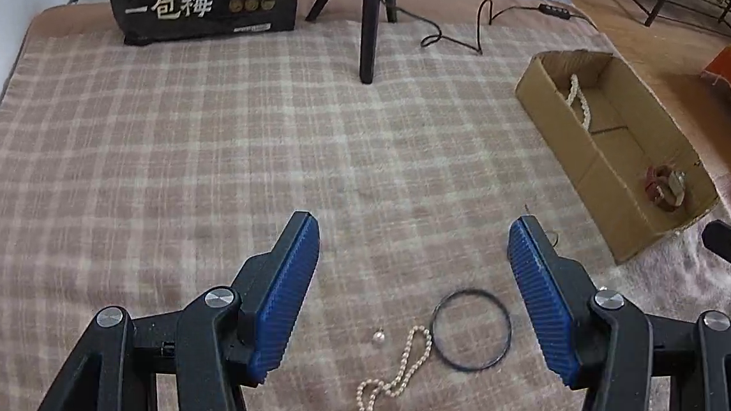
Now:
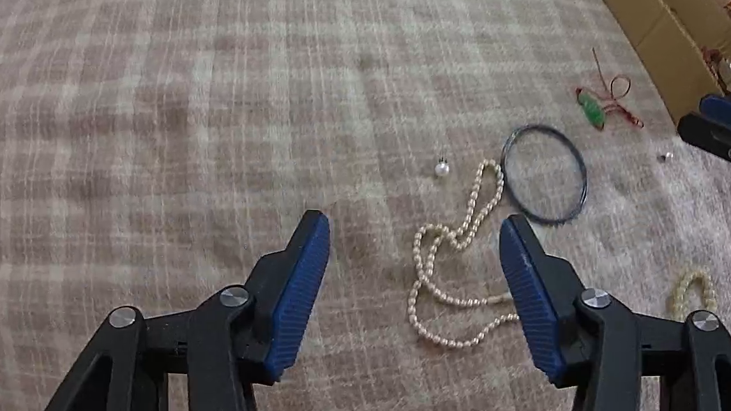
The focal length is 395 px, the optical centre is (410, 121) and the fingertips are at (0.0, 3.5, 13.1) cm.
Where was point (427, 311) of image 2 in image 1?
out of view
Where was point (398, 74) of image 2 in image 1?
[344, 257]
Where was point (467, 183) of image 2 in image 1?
[400, 345]
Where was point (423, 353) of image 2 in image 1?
out of view
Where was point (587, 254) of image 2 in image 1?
[509, 390]
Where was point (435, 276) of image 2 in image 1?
out of view
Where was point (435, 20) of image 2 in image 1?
[376, 201]
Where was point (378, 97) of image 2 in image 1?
[327, 279]
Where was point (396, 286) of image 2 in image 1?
out of view
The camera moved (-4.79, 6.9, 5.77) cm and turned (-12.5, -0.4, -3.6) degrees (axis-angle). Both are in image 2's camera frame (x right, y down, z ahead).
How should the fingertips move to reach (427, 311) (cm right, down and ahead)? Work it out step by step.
Match in image 1: out of view, so can't triangulate
Depth ≈ 19.0 cm
Right of the camera ≈ 0.9 cm
Down from the camera ≈ 10.0 cm
From the fingertips = (right, down, depth) − fingertips = (0.9, 10.0, 19.0) − (0.0, 3.5, 13.1) = (0.9, 6.5, 5.9) cm
Between the fingers? no
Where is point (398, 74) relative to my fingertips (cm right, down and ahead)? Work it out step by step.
Match in image 1: (344, 257)
Lens distortion: too large to triangulate
Depth ≈ 25.7 cm
Right of the camera = (x − centre x) × depth / focal length = (398 − 410) × 25.7 / 395 = -0.8 cm
Down from the camera = (y − centre y) × depth / focal length = (74 − 121) × 25.7 / 395 = -3.1 cm
From the fingertips = (right, down, depth) − fingertips = (-0.8, -3.1, 25.7) − (0.0, 3.5, 13.1) = (-0.8, -6.6, 12.6) cm
Between the fingers? no
